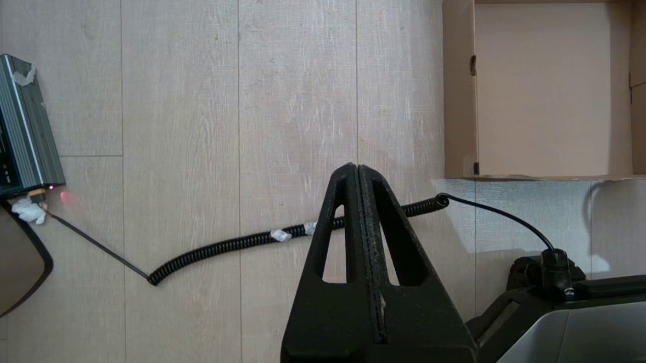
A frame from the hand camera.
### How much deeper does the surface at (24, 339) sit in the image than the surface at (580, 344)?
10.4 inches

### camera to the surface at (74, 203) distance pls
24.2 inches

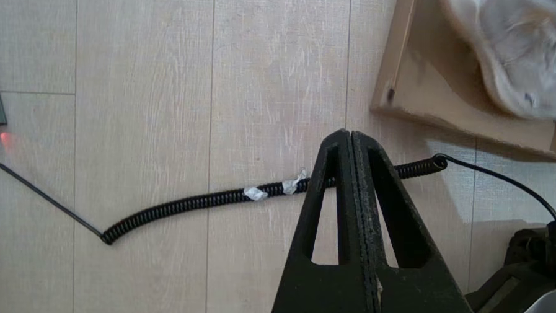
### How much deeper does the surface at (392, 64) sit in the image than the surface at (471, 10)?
3.4 inches

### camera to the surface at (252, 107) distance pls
24.3 inches

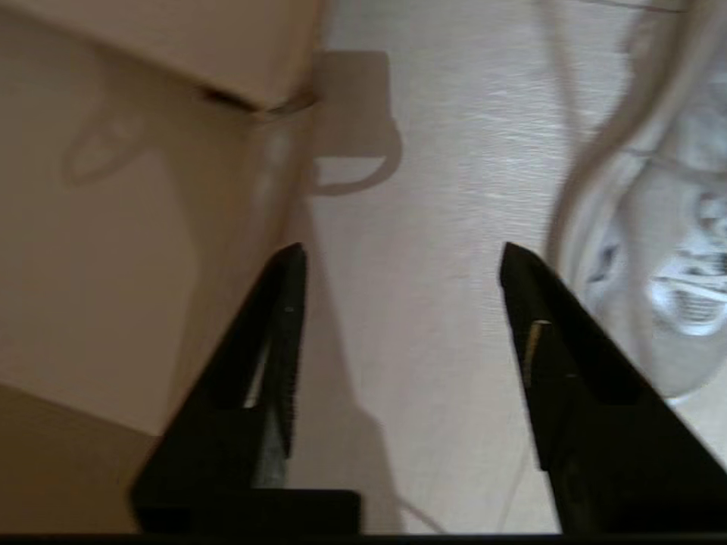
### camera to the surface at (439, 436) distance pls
15.3 inches

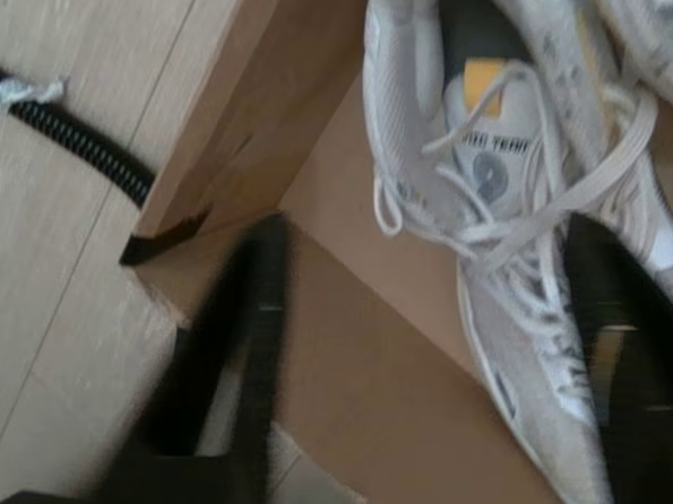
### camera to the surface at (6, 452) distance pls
23.8 inches

